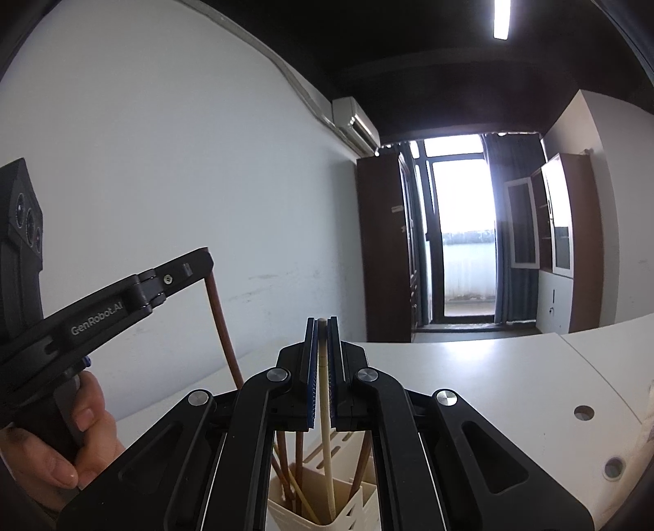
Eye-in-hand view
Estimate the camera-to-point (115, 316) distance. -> 0.2 feet.
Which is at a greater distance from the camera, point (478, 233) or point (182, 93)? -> Point (478, 233).
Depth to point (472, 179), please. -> 8.3 feet.
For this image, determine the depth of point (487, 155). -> 7.4 feet.
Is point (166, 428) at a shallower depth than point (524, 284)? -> Yes.
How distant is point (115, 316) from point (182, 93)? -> 3.3 feet.
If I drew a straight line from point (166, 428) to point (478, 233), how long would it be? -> 10.5 feet.
